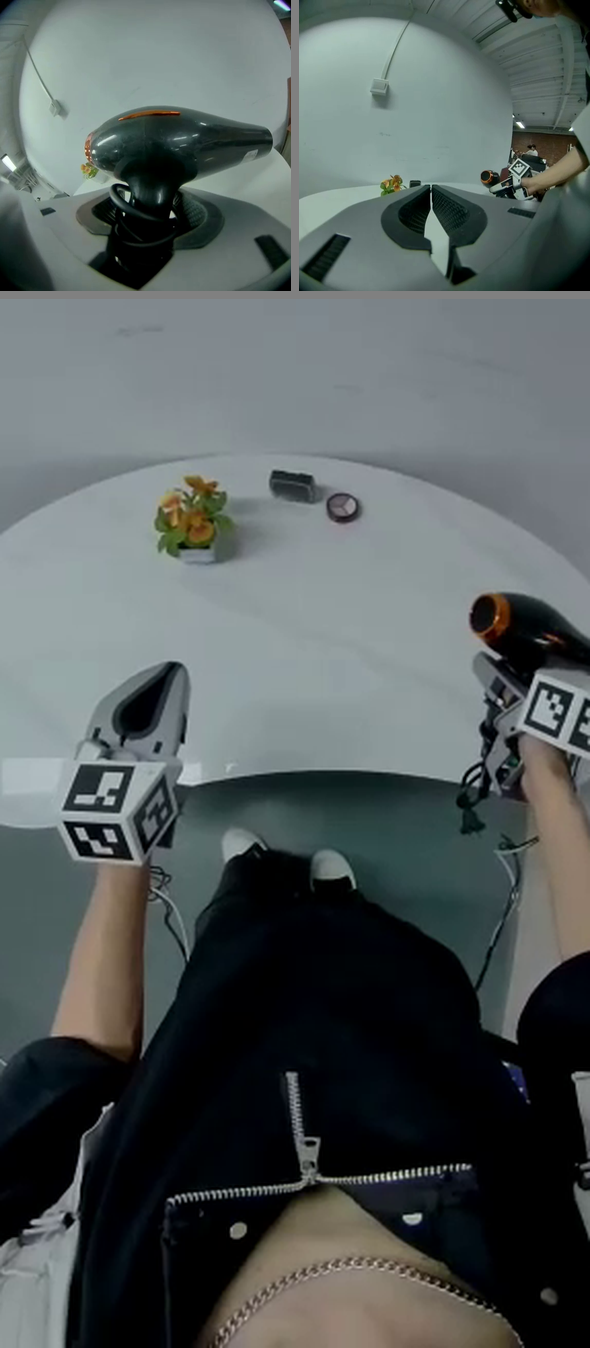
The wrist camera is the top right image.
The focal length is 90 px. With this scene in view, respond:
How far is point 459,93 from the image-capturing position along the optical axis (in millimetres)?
662

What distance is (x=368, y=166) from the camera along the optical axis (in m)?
0.378

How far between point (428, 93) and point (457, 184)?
70.0 centimetres

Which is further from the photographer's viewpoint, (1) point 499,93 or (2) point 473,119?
(1) point 499,93

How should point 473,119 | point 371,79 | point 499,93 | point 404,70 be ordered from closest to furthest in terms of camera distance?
point 371,79 < point 404,70 < point 473,119 < point 499,93

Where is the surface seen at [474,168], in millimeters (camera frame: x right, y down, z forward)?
(328, 245, 897)

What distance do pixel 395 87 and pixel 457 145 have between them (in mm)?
617

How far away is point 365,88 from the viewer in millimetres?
305

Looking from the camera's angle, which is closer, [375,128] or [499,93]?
[375,128]

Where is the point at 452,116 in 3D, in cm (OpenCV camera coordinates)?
(6.2, -22.1, 64.7)

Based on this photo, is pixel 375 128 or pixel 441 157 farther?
pixel 441 157

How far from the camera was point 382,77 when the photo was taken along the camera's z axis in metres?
0.343

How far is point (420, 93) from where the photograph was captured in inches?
19.33

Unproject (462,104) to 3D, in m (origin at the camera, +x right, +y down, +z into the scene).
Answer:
(0.158, -0.348, 0.691)

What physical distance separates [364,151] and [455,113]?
26.67 inches

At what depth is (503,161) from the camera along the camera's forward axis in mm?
1368

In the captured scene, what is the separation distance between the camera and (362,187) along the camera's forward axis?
33.5cm

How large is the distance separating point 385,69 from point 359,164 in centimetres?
59.4

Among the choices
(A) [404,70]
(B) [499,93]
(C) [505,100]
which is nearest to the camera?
(A) [404,70]

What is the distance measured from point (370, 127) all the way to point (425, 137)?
1.107 ft

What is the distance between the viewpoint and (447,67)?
1.879ft

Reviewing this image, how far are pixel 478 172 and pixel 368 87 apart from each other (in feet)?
4.032

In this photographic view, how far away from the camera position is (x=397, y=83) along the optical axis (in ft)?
1.319
